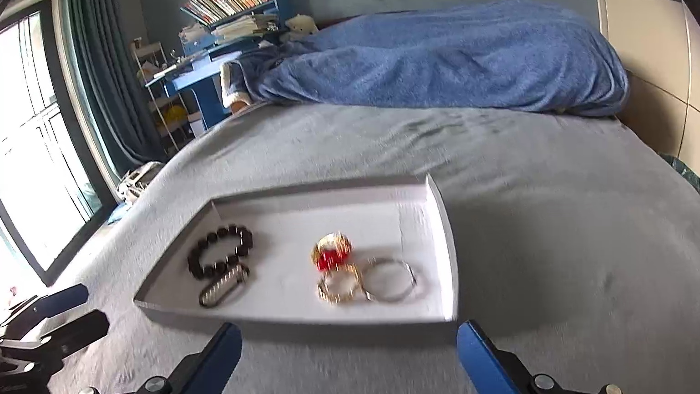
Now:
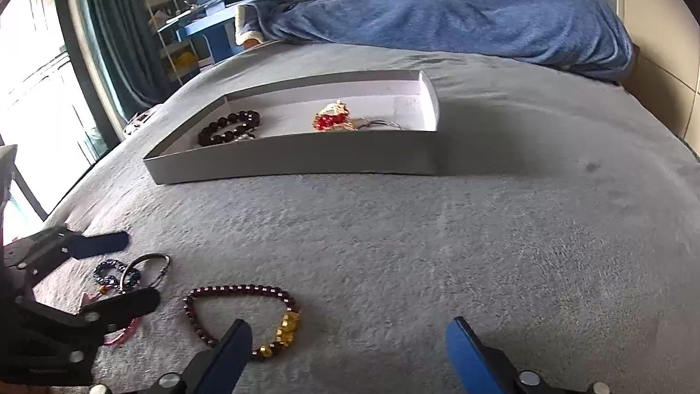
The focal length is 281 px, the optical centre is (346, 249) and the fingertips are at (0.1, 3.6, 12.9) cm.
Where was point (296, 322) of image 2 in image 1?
out of view
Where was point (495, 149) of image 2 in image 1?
[517, 292]
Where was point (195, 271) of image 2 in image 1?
out of view
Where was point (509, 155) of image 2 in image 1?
[531, 300]
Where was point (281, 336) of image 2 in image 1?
out of view
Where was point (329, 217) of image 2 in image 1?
out of view
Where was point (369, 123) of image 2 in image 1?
[375, 261]
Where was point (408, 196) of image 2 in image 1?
[424, 380]
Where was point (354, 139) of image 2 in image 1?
[365, 328]
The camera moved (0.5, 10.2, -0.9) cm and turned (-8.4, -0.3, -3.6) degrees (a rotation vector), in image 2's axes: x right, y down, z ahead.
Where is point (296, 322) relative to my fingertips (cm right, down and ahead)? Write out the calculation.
Match in image 1: out of view, so can't triangulate
Estimated depth ≈ 13.4 cm
Right of the camera ≈ -2.5 cm
Down from the camera ≈ 3.6 cm
From the fingertips = (right, down, depth) - fingertips = (-2.5, 3.6, 13.4) - (0.1, 3.6, 12.9) = (-2.6, 0.0, 0.5) cm
Between the fingers? maybe
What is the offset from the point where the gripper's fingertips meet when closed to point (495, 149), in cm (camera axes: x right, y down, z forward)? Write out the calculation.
Match in image 1: (517, 292)
Lens distortion: too large to triangulate
Estimated depth ≈ 22.0 cm
Right of the camera ≈ 13.7 cm
Down from the camera ≈ -9.2 cm
From the fingertips = (right, down, depth) - fingertips = (13.7, -9.2, 22.0) - (0.1, 3.6, 12.9) = (13.6, -12.8, 9.1) cm
Between the fingers? no
